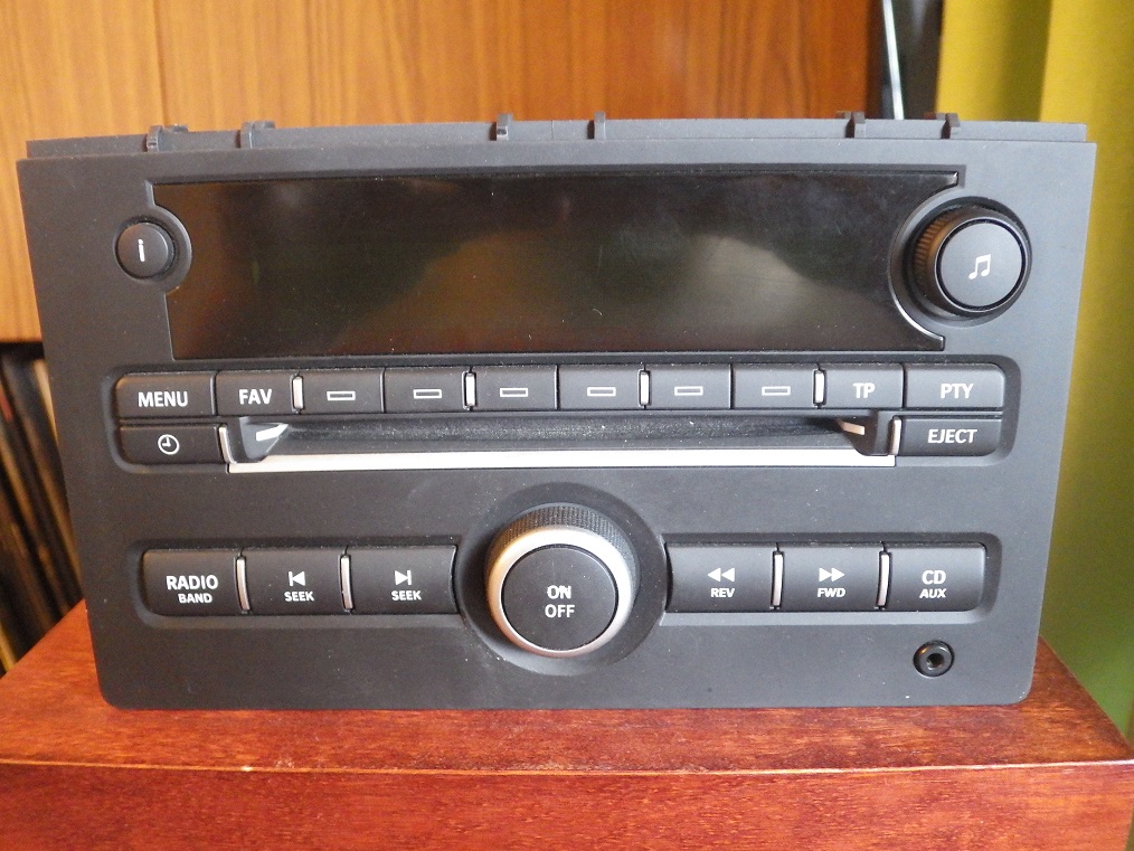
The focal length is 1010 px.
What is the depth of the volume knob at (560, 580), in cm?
22.4
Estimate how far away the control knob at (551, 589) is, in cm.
22.4
